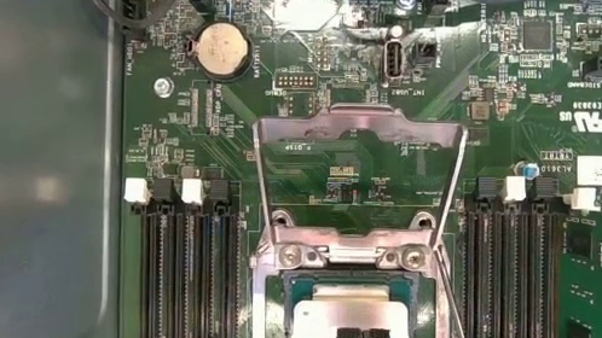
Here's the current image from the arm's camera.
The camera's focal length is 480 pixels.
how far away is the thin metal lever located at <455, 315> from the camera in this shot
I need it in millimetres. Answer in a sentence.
In camera coordinates, the thin metal lever located at <455, 315> has a depth of 183 millimetres.

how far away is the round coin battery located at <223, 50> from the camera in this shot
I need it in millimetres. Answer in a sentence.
In camera coordinates, the round coin battery located at <223, 50> has a depth of 181 millimetres.

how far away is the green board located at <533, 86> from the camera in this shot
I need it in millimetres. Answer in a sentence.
In camera coordinates, the green board located at <533, 86> has a depth of 186 millimetres.

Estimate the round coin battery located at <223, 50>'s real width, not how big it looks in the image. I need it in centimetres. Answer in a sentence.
The true width of the round coin battery located at <223, 50> is 2.4 centimetres.

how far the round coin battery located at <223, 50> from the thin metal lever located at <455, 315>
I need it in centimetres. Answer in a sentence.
The direct distance between the round coin battery located at <223, 50> and the thin metal lever located at <455, 315> works out to 13.4 centimetres.

